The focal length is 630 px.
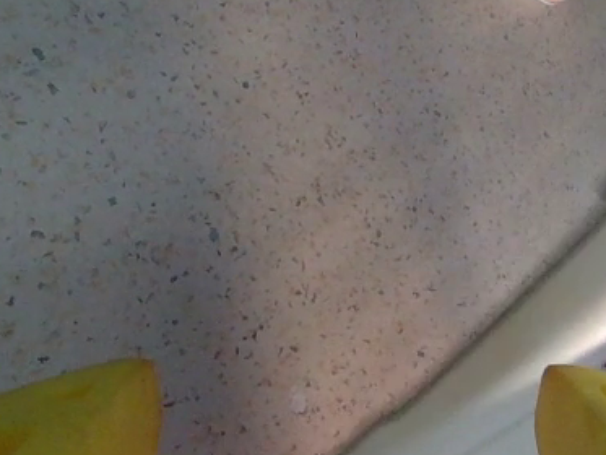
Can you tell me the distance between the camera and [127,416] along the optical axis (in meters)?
0.086

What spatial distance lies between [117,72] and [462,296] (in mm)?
197

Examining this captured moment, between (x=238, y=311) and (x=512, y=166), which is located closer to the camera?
(x=238, y=311)

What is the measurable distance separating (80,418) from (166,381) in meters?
0.142

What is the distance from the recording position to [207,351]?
0.737ft

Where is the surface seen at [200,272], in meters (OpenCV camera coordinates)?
(-0.036, 0.015, 0.227)

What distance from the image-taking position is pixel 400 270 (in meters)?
0.293

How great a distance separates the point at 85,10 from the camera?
0.696 feet

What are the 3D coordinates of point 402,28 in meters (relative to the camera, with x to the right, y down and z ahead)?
(0.052, -0.104, 0.321)

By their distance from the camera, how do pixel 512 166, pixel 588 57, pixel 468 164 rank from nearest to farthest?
pixel 468 164 → pixel 512 166 → pixel 588 57

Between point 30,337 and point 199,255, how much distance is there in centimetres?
6.1

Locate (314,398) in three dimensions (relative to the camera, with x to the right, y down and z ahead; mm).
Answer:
(5, 65, 251)

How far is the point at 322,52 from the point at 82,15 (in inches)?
4.28

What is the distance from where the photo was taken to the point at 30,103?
19.7 centimetres

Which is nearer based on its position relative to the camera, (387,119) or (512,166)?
(387,119)

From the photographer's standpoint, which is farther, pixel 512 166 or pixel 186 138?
pixel 512 166

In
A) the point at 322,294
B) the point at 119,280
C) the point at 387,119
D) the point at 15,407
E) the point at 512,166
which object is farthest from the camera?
the point at 512,166

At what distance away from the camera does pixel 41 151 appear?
0.198 meters

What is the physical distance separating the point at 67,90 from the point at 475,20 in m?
0.256

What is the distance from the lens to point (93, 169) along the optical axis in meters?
0.207

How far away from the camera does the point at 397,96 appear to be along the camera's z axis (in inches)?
12.20

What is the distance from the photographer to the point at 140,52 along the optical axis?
0.732ft

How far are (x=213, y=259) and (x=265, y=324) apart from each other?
0.032 metres
